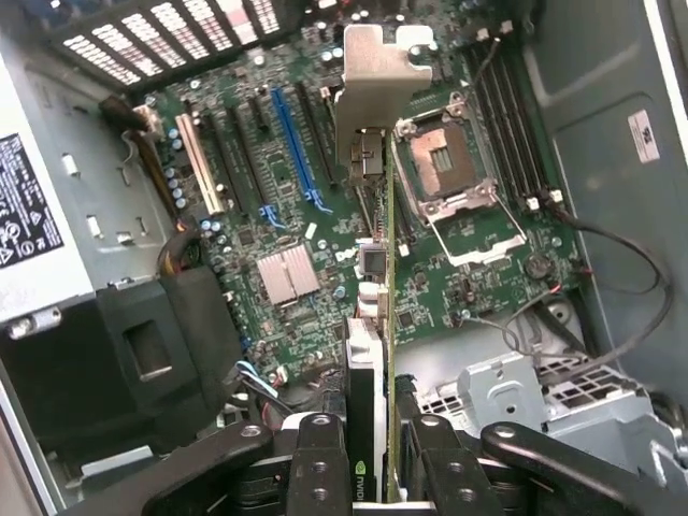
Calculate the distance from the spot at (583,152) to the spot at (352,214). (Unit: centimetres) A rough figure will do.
19 cm

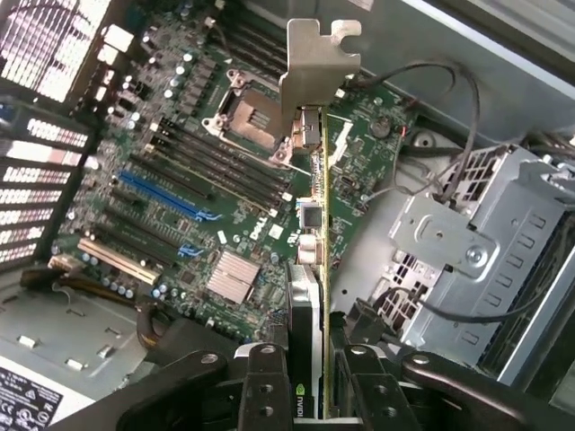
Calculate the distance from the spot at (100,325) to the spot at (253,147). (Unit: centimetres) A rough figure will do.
22 cm

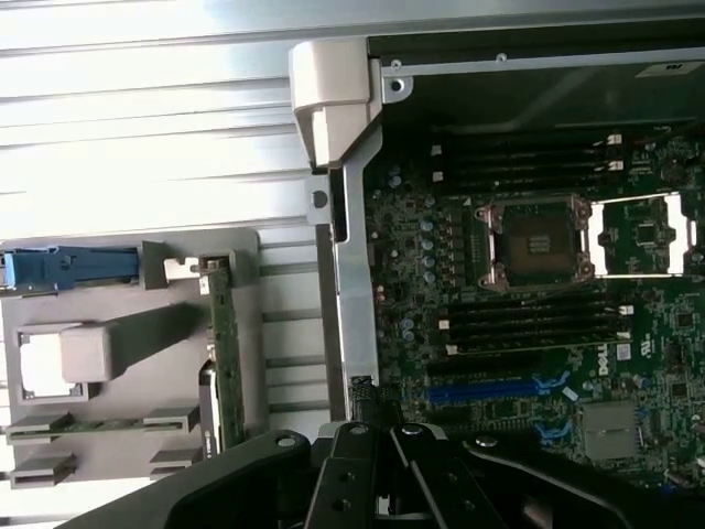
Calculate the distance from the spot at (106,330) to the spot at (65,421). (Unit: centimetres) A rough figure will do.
19 cm

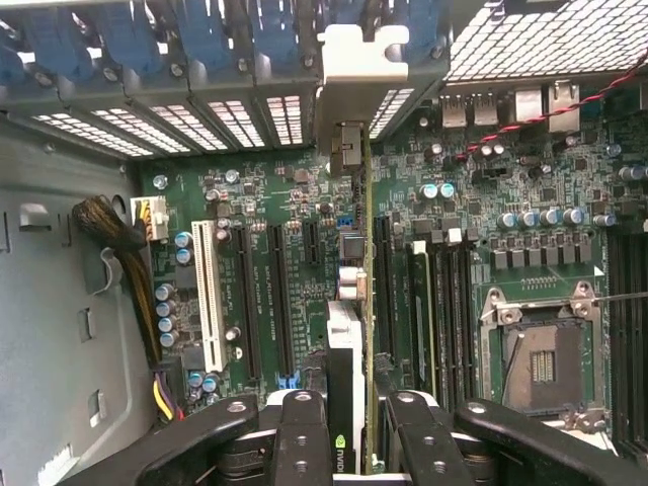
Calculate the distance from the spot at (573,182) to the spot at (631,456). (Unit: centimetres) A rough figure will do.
17 cm

